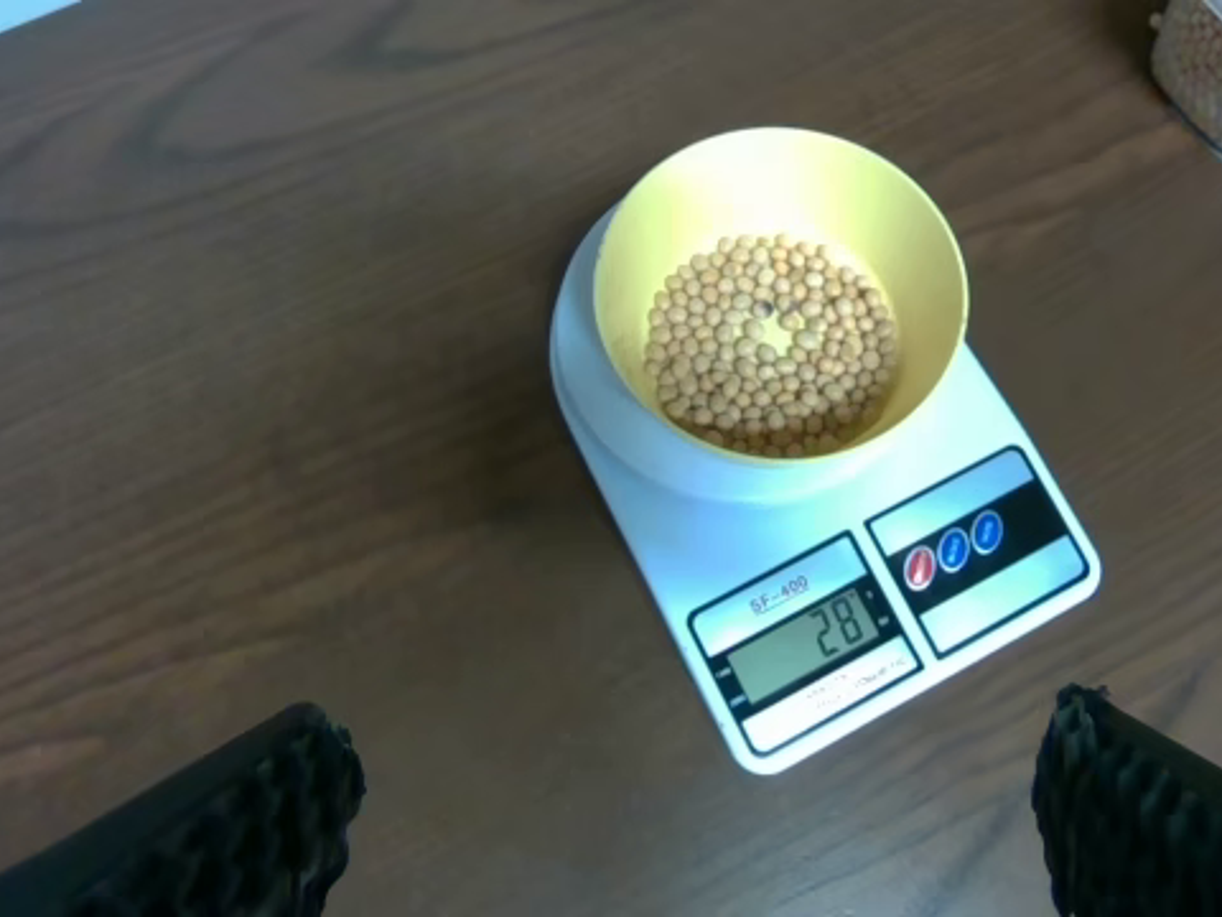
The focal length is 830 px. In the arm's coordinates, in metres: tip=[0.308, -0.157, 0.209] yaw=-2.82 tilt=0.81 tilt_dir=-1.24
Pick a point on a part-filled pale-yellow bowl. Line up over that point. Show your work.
Part-filled pale-yellow bowl: at (770, 179)
Spot straight below the gripper: (693, 763)
Gap right in the image ≈ 0.024 m
Gap up in the image ≈ 0.195 m
Image right, in the arm's axes = (cos(yaw), sin(yaw)) = (cos(-2.82), sin(-2.82)) = (-0.949, -0.316)
Image up, in the arm's axes = (-sin(yaw), cos(yaw)) = (0.316, -0.949)
Move = gap right * image right + gap up * image up = 0.024 * (-0.949, -0.316) + 0.195 * (0.316, -0.949) = (0.039, -0.193) m
Target = tip + move = (0.308, -0.157) + (0.039, -0.193) = (0.347, -0.350) m
Length of the move = sqrt(0.039^2 + (-0.193)^2) = 0.197 m
Lined up before the move (within 0.02 m)? 0.197 >= 0.02, so no
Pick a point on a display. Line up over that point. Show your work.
Display: at (798, 648)
Spot straight below the gripper: (693, 763)
Gap right in the image ≈ 0.036 m
Gap up in the image ≈ 0.039 m
Image right, in the arm's axes = (cos(yaw), sin(yaw)) = (cos(-2.82), sin(-2.82)) = (-0.949, -0.316)
Image up, in the arm's axes = (-sin(yaw), cos(yaw)) = (0.316, -0.949)
Move = gap right * image right + gap up * image up = 0.036 * (-0.949, -0.316) + 0.039 * (0.316, -0.949) = (-0.022, -0.048) m
Target = tip + move = (0.308, -0.157) + (-0.022, -0.048) = (0.286, -0.205) m
Length of the move = sqrt((-0.022)^2 + (-0.048)^2) = 0.053 m
Lined up before the move (within 0.02 m)? 0.053 >= 0.02, so no
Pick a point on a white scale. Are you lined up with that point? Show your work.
White scale: at (841, 584)
Spot straight below the gripper: (693, 763)
Gap right in the image ≈ 0.052 m
Gap up in the image ≈ 0.061 m
Image right, in the arm's axes = (cos(yaw), sin(yaw)) = (cos(-2.82), sin(-2.82)) = (-0.949, -0.316)
Image up, in the arm's axes = (-sin(yaw), cos(yaw)) = (0.316, -0.949)
Move = gap right * image right + gap up * image up = 0.052 * (-0.949, -0.316) + 0.061 * (0.316, -0.949) = (-0.030, -0.074) m
Target = tip + move = (0.308, -0.157) + (-0.030, -0.074) = (0.278, -0.231) m
Length of the move = sqrt((-0.030)^2 + (-0.074)^2) = 0.080 m
Lined up (within 0.02 m)? 0.080 >= 0.02, so no
